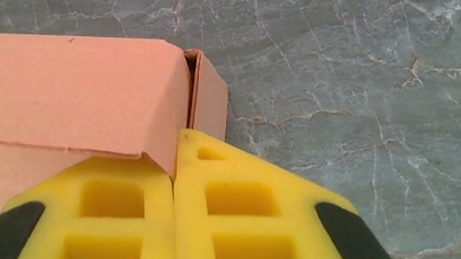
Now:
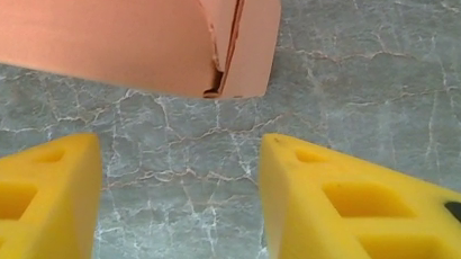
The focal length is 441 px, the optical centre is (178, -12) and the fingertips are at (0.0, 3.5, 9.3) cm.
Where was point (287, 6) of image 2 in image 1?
[223, 72]
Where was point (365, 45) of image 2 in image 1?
[302, 106]
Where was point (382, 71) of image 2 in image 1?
[322, 131]
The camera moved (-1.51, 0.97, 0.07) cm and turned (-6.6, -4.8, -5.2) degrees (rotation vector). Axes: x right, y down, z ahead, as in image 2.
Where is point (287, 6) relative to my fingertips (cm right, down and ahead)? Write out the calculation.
Same point in image 1: (223, 72)
Lens distortion: small
Without the rotation = (223, 72) rotated by (6.6, 4.8, 5.2) degrees = (254, 26)
Disparity in x = 254 - 287 = -33 px
Pixels from centre = 254 - 178 = 76 px
Depth = (focal length * move right - pixels from centre * move ahead) / disparity = (441 * (-1.51) - 76 * 0.07) / (-33) = (-665.91 - 5.32) / (-33) = -671.23 / (-33) = 20.3 cm
Right of the camera = (x - centre x) * depth / focal length = (287 - 178) * 20.3 / 441 = 5.0 cm
Down from the camera = (y - centre y) * depth / focal length = (6 - (-12)) * 20.3 / 441 = 0.8 cm
From the fingertips = (right, down, depth) - fingertips = (5.0, 0.8, 20.3) - (0.0, 3.5, 9.3) = (5.0, -2.7, 11.0) cm
Between the fingers? no
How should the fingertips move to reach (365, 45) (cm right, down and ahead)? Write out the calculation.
Same point in image 1: (302, 106)
Lens distortion: small
Without the rotation = (302, 106) rotated by (6.6, 4.8, 5.2) degrees = (330, 68)
Disparity in x = 330 - 365 = -35 px
Pixels from centre = 330 - 178 = 152 px
Depth = (focal length * move right - pixels from centre * move ahead) / disparity = (441 * (-1.51) - 152 * 0.07) / (-35) = (-665.91 - 10.64) / (-35) = -676.55 / (-35) = 19.3 cm
Right of the camera = (x - centre x) * depth / focal length = (365 - 178) * 19.3 / 441 = 8.2 cm
Down from the camera = (y - centre y) * depth / focal length = (45 - (-12)) * 19.3 / 441 = 2.5 cm
From the fingertips = (right, down, depth) - fingertips = (8.2, 2.5, 19.3) - (0.0, 3.5, 9.3) = (8.2, -1.0, 10.0) cm
Between the fingers? no
